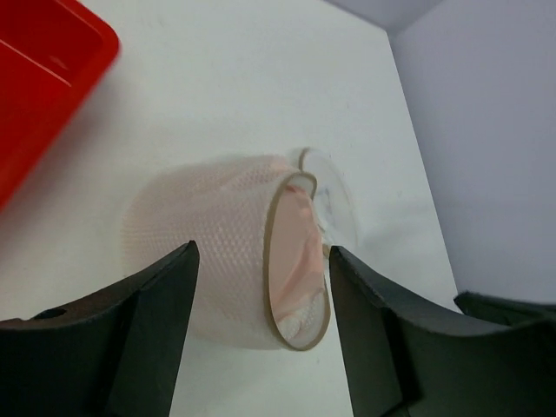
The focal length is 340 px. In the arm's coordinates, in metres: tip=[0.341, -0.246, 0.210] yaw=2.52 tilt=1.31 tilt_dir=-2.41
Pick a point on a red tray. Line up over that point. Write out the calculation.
Red tray: pixel (58, 48)
Going straight down, the gripper lands at: (127, 290)
Error right in the picture ~ -0.095 m
Error up in the picture ~ 0.177 m
Picture right, in the arm's axes = (cos(yaw), sin(yaw)) = (cos(2.52), sin(2.52)) = (-0.813, 0.582)
Picture up, in the arm's axes = (-sin(yaw), cos(yaw)) = (-0.582, -0.813)
Move = error right * picture right + error up * picture up = -0.095 * (-0.813, 0.582) + 0.177 * (-0.582, -0.813) = (-0.026, -0.199) m
Goal = tip + move = (0.341, -0.246) + (-0.026, -0.199) = (0.315, -0.445) m
Length of the move = sqrt((-0.026)**2 + (-0.199)**2) = 0.201 m
Already lined up (within 0.02 m)? 0.201 >= 0.02, so no
